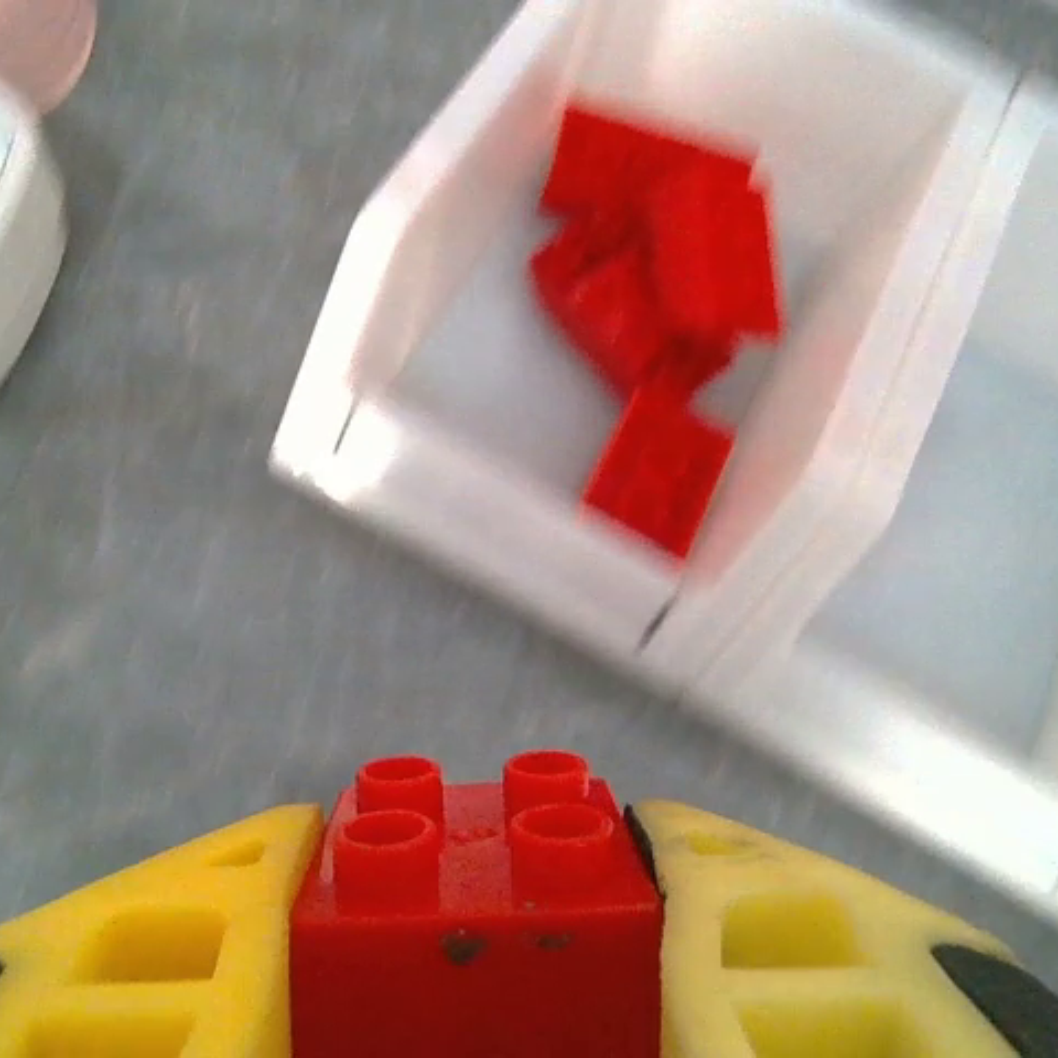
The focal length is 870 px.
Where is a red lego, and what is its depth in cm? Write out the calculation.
Position in the image: (483, 924)
Opposite edges: (296, 904), (660, 904)
Size in the image = 660 - 296 = 364 px
True size: about 2.9 cm
Distance = focal length * true size / size in the image = 870 * 2.9 / 364 = 6.9 cm
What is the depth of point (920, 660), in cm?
26.0
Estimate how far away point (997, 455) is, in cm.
28.6
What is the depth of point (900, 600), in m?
0.27
